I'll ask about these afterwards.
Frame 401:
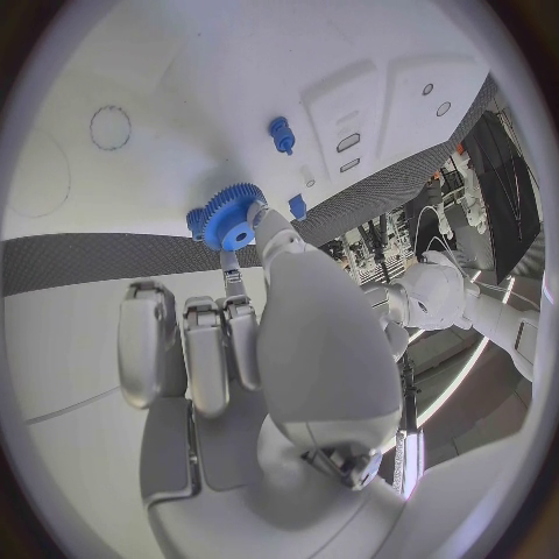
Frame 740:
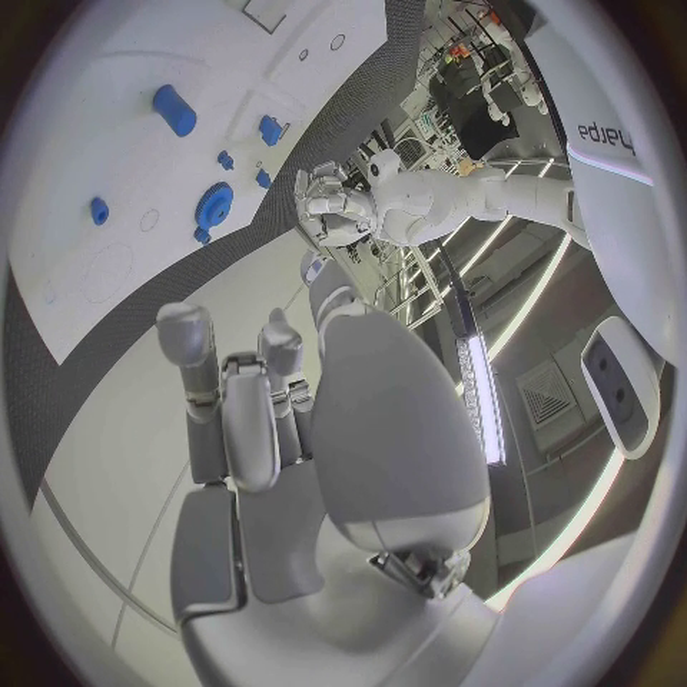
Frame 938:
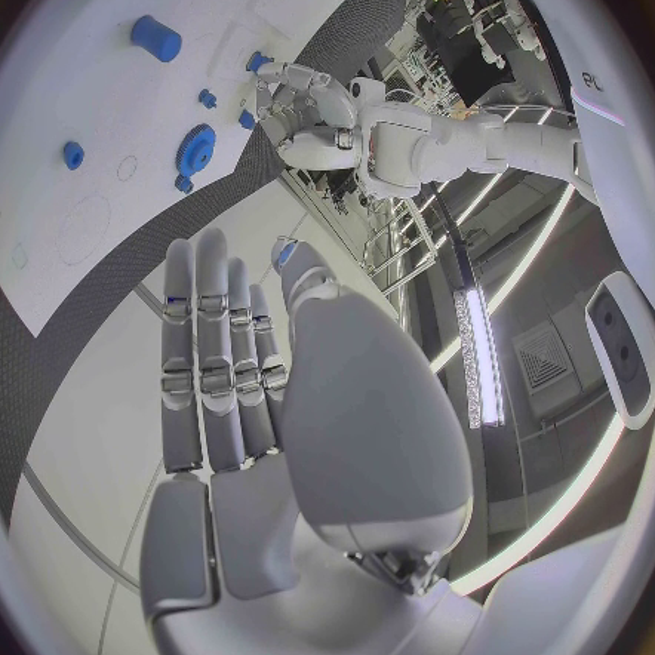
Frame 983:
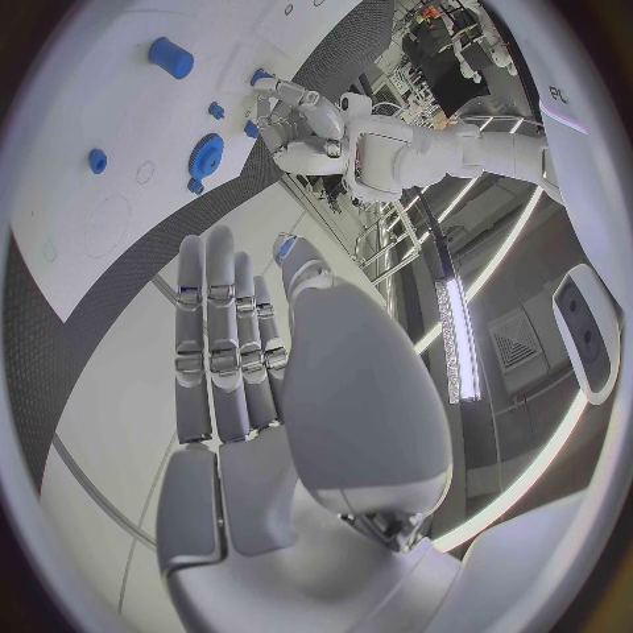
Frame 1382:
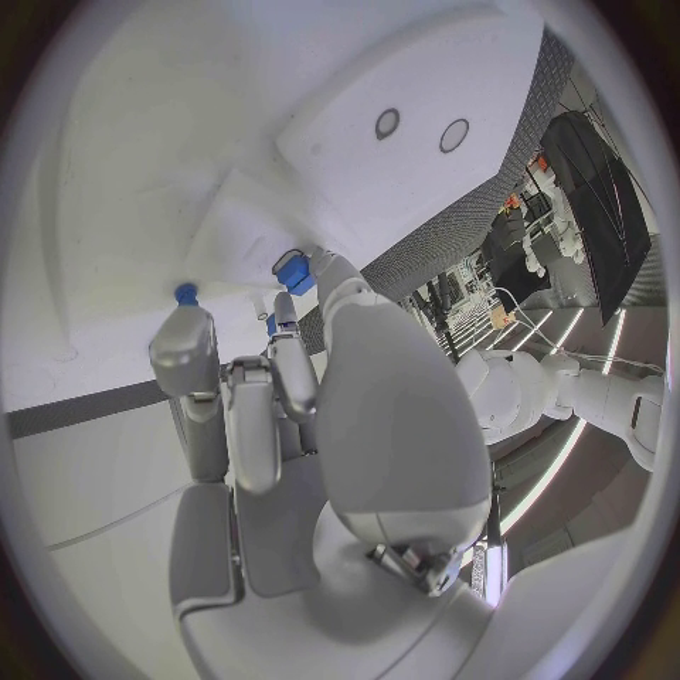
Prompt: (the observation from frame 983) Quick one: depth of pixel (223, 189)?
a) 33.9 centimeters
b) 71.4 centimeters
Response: a

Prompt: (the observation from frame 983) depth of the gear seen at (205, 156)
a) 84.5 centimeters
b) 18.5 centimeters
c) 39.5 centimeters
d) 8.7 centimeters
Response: b

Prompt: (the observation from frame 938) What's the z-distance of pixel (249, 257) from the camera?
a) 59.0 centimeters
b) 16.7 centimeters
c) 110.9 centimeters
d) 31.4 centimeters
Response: c

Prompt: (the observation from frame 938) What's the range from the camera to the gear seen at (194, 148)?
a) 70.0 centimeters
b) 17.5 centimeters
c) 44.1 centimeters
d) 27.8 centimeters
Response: b

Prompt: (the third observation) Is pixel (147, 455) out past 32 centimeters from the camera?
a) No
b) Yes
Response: b

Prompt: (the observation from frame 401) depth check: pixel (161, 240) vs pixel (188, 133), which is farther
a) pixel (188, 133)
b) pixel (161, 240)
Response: b

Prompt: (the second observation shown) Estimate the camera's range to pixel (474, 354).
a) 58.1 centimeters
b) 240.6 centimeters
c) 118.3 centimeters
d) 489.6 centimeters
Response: a

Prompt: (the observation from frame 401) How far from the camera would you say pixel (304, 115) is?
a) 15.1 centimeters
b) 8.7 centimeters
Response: b

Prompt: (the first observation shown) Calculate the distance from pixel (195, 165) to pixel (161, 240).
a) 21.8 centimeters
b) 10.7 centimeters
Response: b

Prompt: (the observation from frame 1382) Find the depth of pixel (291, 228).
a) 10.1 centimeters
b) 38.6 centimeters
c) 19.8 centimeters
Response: a

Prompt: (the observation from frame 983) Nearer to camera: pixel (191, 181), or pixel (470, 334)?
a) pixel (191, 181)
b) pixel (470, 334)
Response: a

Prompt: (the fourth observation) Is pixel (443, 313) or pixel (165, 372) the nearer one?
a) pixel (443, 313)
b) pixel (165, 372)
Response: a

